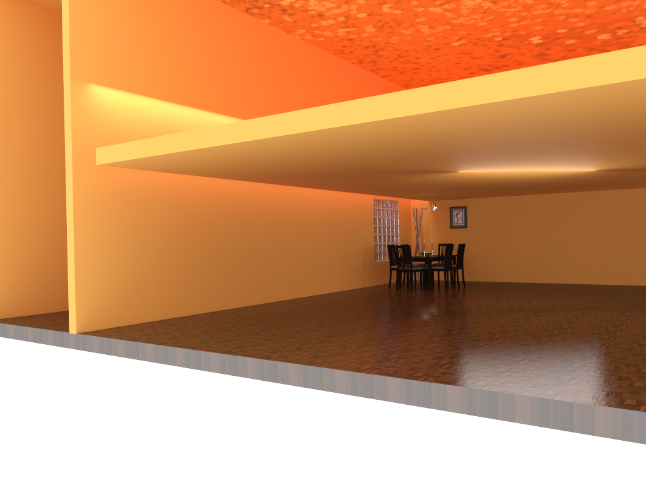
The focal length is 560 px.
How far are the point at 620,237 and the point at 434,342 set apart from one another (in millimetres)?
6798

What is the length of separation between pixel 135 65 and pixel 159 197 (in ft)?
5.05

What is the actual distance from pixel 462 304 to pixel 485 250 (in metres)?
4.06

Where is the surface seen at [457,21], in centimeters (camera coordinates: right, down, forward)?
(203, -335, 848)

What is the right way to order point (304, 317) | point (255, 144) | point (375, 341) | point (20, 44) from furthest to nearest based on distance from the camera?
point (20, 44) > point (304, 317) > point (375, 341) > point (255, 144)

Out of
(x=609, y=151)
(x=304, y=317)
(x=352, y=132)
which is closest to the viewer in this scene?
(x=352, y=132)

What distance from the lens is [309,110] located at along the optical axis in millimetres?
4076

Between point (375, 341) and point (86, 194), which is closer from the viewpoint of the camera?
point (375, 341)

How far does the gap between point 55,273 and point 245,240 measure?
265 centimetres

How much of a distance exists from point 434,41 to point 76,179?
6267mm

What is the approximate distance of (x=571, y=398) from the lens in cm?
315

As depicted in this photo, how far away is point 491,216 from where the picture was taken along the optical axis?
11.4 m

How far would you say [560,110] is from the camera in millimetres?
3556

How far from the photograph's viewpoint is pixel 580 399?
3.13m

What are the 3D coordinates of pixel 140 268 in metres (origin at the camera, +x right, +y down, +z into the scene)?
(-2.12, 0.30, 6.49)

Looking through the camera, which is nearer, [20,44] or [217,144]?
[217,144]

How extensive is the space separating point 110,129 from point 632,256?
8.82m

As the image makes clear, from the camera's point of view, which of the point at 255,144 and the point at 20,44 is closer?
the point at 255,144

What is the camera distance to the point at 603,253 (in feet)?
33.5

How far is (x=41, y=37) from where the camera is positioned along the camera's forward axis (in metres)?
7.63

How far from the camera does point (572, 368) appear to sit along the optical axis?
386cm

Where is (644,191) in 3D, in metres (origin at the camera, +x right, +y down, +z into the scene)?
(5.64, -0.90, 9.82)

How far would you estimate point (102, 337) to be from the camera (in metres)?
5.56
